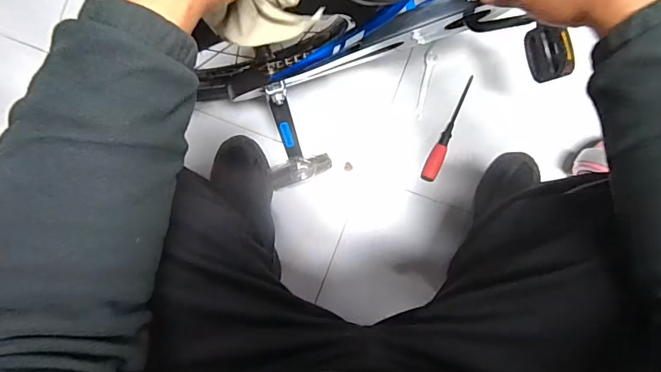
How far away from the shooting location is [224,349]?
0.396 metres

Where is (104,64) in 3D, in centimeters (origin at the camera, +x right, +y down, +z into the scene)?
(-12.2, -6.6, 23.9)

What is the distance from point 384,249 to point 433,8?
0.432m

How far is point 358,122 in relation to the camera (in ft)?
2.598

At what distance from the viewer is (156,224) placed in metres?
0.286

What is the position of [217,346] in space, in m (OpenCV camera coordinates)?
(-0.100, 0.142, 0.391)

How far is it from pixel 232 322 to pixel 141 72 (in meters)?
0.239

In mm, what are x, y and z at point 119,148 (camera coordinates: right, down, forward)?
(-119, -21, 250)

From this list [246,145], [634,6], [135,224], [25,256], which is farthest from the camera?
[246,145]

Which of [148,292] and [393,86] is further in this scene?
[393,86]

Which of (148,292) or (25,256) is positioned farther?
(148,292)

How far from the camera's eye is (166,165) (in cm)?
28.2

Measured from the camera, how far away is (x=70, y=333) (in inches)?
9.70

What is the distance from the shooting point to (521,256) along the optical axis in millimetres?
419

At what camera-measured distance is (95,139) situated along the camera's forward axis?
0.795 feet

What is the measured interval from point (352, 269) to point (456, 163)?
0.888ft

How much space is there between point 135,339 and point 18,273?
0.290ft

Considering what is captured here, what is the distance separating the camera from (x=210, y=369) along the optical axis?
0.391 metres

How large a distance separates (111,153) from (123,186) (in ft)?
0.065

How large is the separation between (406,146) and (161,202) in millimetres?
571

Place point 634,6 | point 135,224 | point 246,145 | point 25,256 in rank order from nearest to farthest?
point 25,256 < point 135,224 < point 634,6 < point 246,145

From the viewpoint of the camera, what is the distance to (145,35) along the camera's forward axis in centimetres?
24.8

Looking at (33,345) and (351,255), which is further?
(351,255)
